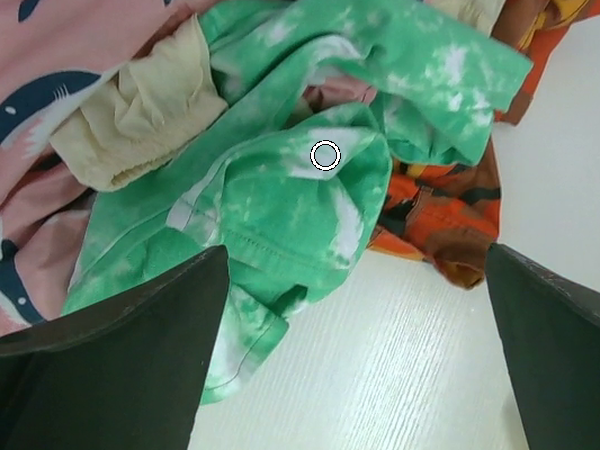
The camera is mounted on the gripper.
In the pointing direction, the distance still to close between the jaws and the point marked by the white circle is 83 mm.
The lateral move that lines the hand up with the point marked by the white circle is 16 mm left.
